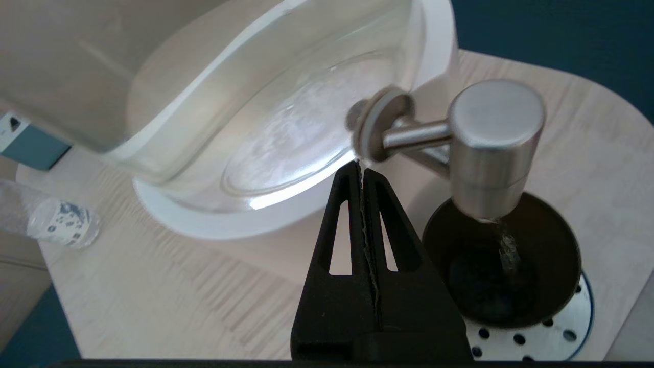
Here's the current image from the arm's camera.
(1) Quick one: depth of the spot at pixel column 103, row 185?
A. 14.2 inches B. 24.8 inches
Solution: B.
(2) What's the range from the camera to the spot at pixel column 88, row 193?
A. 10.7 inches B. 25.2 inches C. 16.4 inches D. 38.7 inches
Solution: B.
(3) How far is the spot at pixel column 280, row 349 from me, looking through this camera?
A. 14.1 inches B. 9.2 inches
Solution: A.
